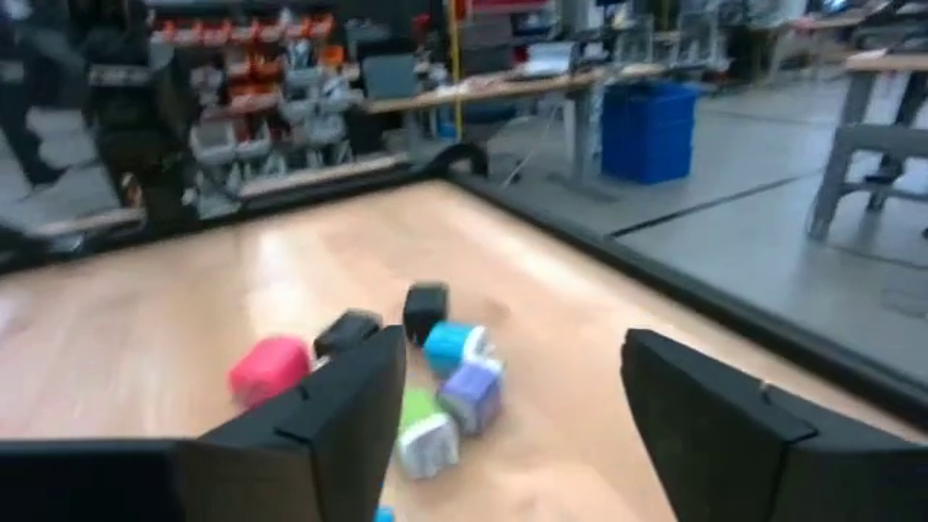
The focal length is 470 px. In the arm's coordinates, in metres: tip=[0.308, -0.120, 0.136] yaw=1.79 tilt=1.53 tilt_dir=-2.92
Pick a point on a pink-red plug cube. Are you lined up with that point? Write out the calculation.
Pink-red plug cube: at (271, 369)
Going straight down, the gripper lands: below the image
Gap right in the image ~ -0.138 m
Gap up in the image ~ 0.145 m
Image right, in the arm's axes = (cos(yaw), sin(yaw)) = (cos(1.79), sin(1.79)) = (-0.217, 0.976)
Image up, in the arm's axes = (-sin(yaw), cos(yaw)) = (-0.976, -0.217)
Move = gap right * image right + gap up * image up = -0.138 * (-0.217, 0.976) + 0.145 * (-0.976, -0.217) = (-0.112, -0.166) m
Goal = tip + move = (0.308, -0.120) + (-0.112, -0.166) = (0.196, -0.286) m
Distance to move = sqrt((-0.112)**2 + (-0.166)**2) = 0.200 m
Lined up (within 0.02 m)? 0.200 >= 0.02, so no
